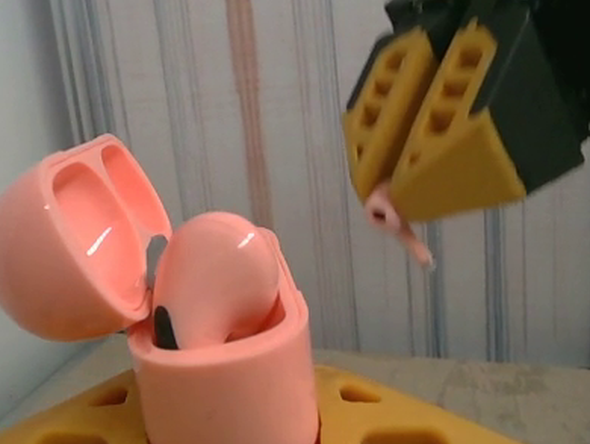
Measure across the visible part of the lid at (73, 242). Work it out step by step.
Physical size ≈ 2.2 cm
Edge pixels: (35, 166), (118, 331)
Apparent size = √((118 - 35)² + (331 - 166)²) = 185 px
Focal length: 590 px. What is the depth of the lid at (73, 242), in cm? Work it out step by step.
Depth = focal length × physical size / apparent size = 590 × 2.2 / 185 = 7.0 cm
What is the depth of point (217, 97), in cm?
81.3
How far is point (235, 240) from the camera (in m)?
0.068
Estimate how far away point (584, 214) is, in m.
0.679
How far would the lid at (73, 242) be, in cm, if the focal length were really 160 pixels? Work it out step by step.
Depth = focal length × physical size / apparent size = 160 × 2.2 / 185 = 1.9 cm
